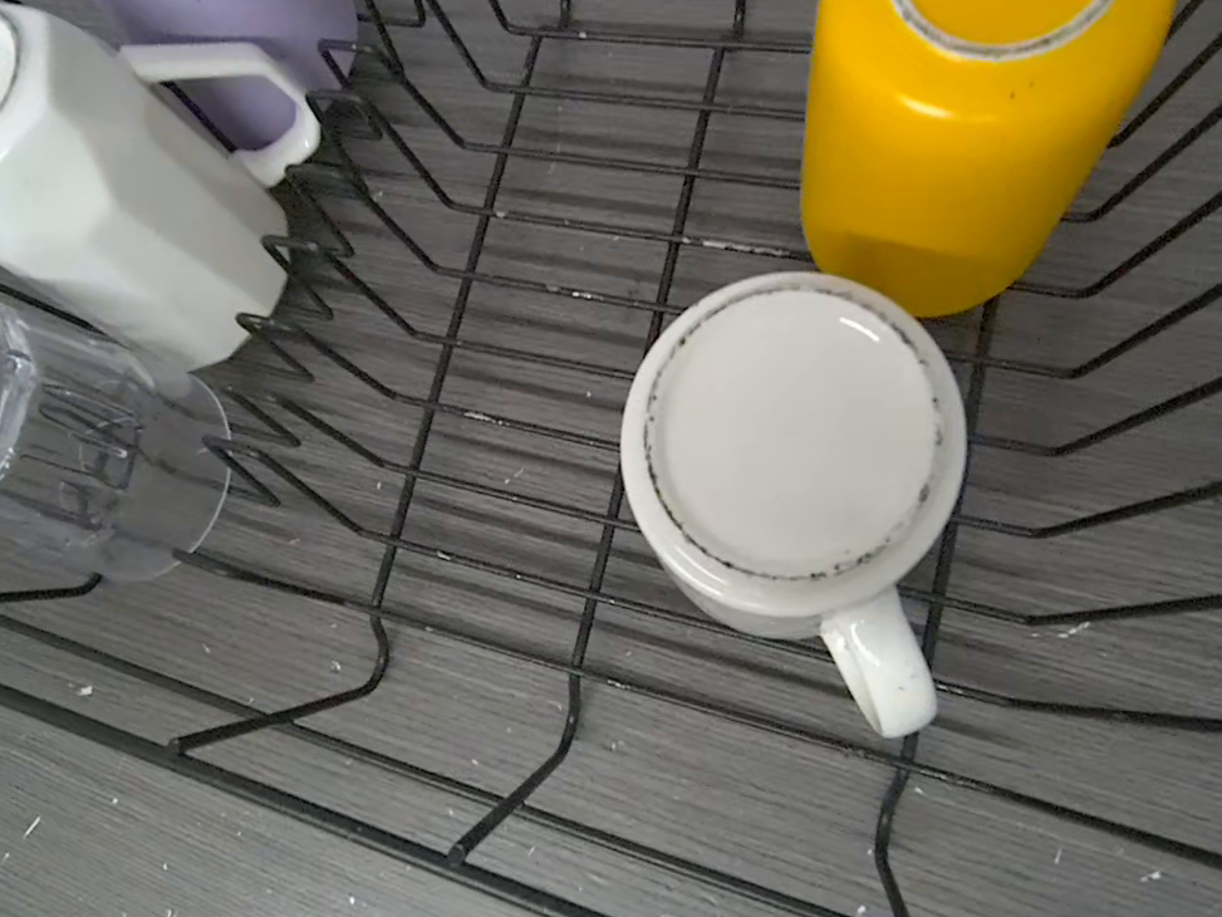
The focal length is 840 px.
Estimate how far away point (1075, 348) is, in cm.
29.0
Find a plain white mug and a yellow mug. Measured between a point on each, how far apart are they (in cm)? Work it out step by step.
Plain white mug: at (793, 417), depth ≈ 20.4 cm
Yellow mug: at (994, 14), depth ≈ 19.3 cm
Difference across the image ≈ 9.5 cm
Depth difference = 20.4 - 19.3 = 1.1 cm
Total distance = √(difference across the image² + depth difference²) = √(9.5² + 1.1²) = 9.6 cm
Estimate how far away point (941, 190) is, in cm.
21.5
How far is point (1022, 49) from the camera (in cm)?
19.0
